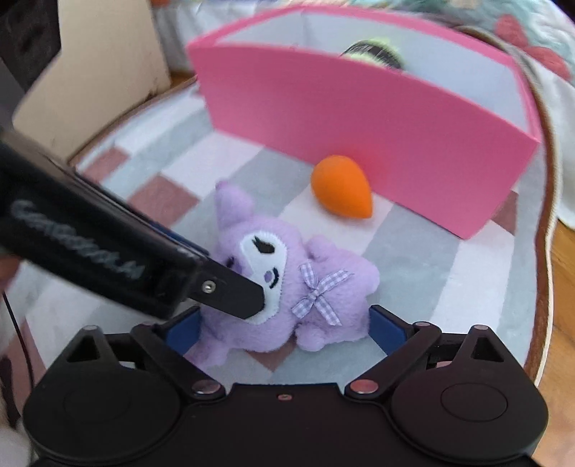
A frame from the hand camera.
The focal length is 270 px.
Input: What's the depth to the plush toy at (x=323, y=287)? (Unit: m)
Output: Its depth is about 0.131 m.
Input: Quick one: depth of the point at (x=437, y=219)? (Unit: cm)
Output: The depth is 19.3 cm.
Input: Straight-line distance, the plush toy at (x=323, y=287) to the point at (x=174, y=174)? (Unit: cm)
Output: My estimate is 19.3 cm.
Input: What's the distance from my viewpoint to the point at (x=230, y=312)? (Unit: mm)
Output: About 114 mm.
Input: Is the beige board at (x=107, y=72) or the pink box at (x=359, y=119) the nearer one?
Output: The pink box.
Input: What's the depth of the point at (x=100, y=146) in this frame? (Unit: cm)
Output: I'd estimate 29.4 cm.
